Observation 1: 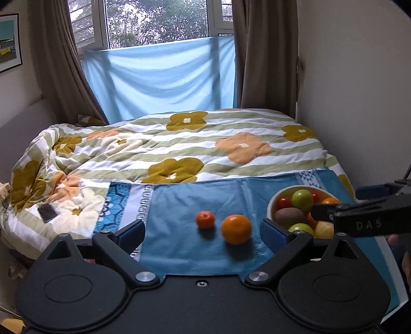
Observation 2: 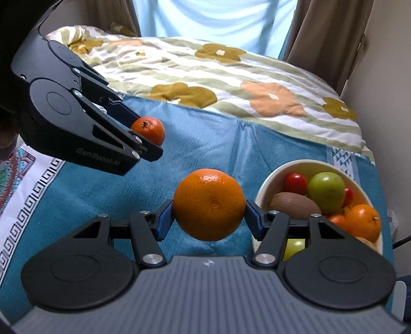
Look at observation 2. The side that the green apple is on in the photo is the right.
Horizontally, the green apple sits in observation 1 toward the right.
